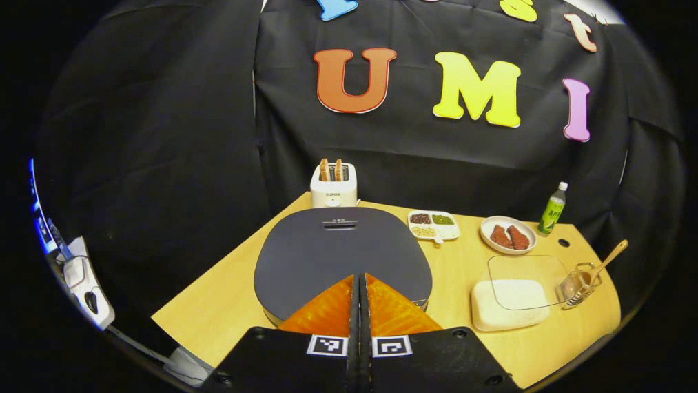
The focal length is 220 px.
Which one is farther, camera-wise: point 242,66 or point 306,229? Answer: Point 242,66 lies farther out.
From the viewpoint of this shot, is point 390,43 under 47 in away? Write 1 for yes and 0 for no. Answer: 1
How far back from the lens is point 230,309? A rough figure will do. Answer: Maybe 13 in.
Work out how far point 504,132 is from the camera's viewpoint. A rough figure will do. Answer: About 24 in.
